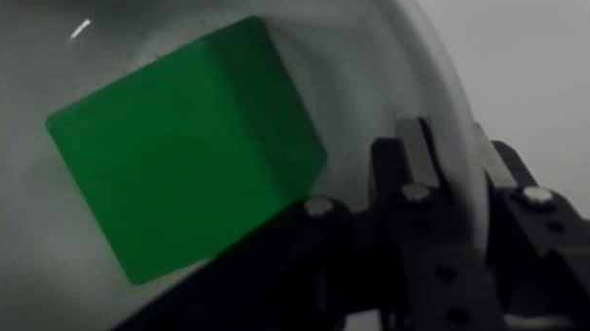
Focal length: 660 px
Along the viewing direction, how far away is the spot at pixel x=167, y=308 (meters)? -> around 0.101 meters
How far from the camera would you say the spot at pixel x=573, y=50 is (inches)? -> around 11.4 inches
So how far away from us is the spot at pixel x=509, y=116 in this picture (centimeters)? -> around 30.7 centimeters
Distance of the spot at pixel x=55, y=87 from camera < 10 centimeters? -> no
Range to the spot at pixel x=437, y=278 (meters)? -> around 0.101 meters
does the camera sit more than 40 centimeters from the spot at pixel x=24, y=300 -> no
